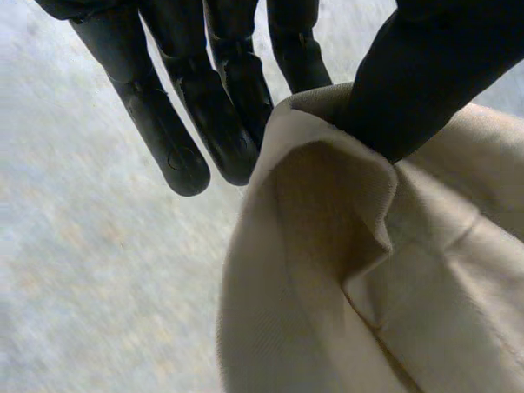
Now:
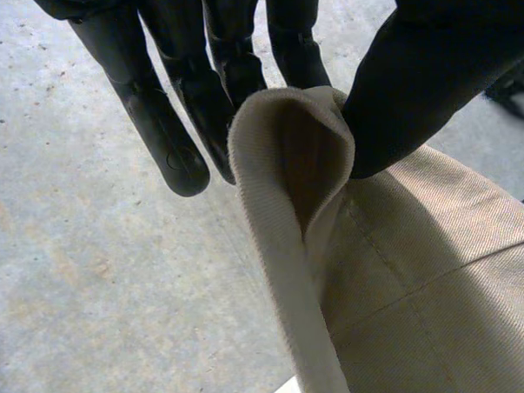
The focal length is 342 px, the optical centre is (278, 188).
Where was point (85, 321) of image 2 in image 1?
[96, 287]
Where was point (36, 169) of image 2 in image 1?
[26, 124]
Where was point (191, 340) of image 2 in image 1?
[212, 305]
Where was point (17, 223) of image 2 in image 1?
[12, 185]
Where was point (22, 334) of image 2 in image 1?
[30, 302]
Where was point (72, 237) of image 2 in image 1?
[74, 199]
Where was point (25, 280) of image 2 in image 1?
[28, 246]
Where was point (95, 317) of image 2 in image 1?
[106, 284]
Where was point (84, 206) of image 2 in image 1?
[85, 164]
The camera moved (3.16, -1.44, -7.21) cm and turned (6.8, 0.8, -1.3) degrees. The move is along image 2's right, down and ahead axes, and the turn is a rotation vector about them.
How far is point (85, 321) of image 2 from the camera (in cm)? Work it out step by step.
Same point in image 1: (96, 287)
Lens distortion: small
Corrected for the turn = (96, 287) rotated by (-6.8, -0.8, 1.3) degrees = (79, 329)
Parallax in y = 329 - 321 = 8 px, too small to triangulate
Depth ≈ 62.9 cm
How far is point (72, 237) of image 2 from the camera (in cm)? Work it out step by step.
Same point in image 1: (74, 199)
Lens distortion: small
Corrected for the turn = (74, 199) rotated by (-6.8, -0.8, 1.3) degrees = (65, 235)
Parallax in x = 65 - 72 = -7 px, too small to triangulate
Depth ≈ 64.5 cm
